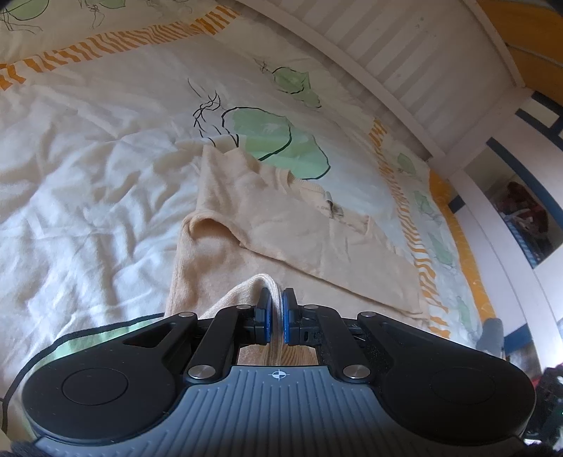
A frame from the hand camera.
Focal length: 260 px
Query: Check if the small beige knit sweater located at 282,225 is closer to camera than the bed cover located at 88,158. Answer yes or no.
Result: No.
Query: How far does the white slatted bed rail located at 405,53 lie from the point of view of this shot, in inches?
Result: 34
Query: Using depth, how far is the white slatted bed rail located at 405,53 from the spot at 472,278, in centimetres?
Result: 99
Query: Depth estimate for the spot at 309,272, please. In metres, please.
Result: 0.27
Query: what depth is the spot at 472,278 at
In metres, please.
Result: 0.74
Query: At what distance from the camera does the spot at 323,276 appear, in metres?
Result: 0.28
